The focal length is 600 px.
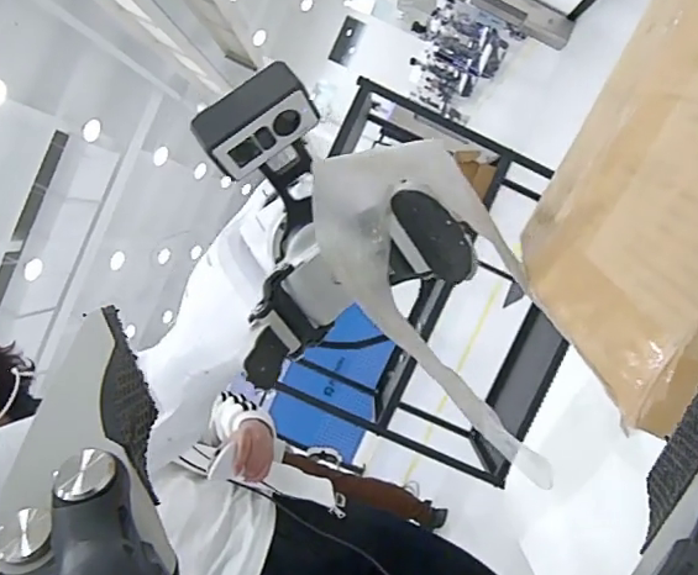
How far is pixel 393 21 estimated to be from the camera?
5497 millimetres

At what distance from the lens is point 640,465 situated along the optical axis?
0.423 m

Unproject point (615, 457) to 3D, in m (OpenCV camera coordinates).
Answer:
(0.209, 0.137, 0.457)

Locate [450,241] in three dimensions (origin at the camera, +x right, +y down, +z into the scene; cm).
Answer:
(4.9, -2.4, 30.6)

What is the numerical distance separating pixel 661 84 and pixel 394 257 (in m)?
0.165

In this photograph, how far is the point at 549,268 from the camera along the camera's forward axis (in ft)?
0.946

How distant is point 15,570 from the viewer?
3.28 inches

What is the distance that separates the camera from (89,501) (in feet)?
0.269

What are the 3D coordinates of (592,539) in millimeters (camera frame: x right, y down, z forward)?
(182, 195, 439)

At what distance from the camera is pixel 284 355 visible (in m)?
0.325

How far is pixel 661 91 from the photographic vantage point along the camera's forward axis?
240 mm

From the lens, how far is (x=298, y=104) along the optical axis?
33.7cm

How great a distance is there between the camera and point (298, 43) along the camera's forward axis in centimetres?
594.3
